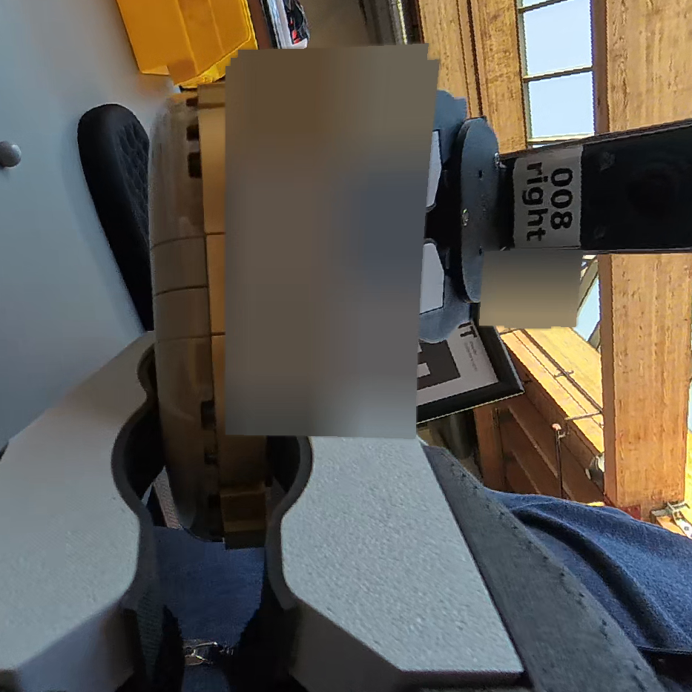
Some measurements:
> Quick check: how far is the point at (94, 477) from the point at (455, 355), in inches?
34.0in
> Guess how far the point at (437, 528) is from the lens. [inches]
3.3in
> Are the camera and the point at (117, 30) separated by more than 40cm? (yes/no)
yes
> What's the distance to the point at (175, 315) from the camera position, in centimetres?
9.5cm
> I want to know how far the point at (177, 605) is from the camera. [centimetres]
24.5cm
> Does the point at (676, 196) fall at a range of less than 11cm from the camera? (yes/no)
no
